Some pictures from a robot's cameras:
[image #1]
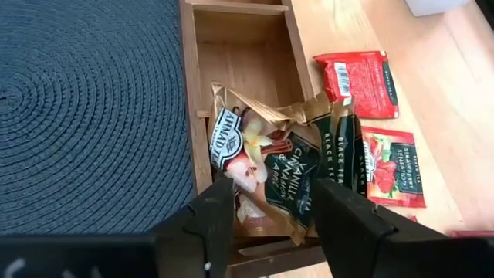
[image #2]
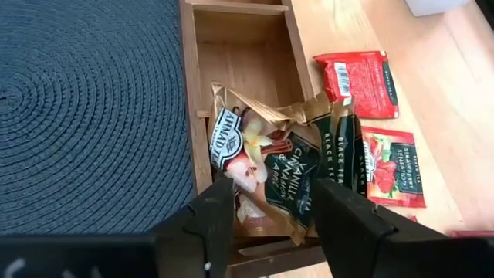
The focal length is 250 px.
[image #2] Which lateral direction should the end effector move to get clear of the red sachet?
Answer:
Left
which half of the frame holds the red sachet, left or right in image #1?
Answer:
Right
